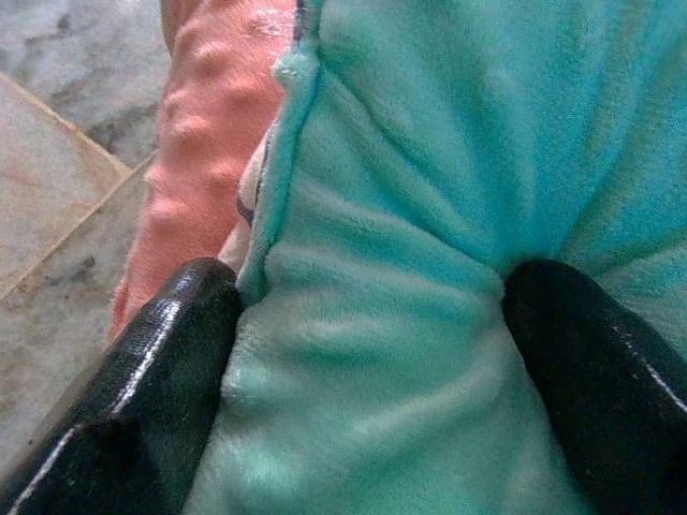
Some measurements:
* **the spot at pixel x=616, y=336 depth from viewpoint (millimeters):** 68
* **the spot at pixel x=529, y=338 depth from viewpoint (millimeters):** 87
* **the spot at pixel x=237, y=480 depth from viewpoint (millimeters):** 67
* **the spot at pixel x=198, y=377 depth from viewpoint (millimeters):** 72
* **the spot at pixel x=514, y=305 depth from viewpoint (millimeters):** 92
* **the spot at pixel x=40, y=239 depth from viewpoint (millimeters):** 448
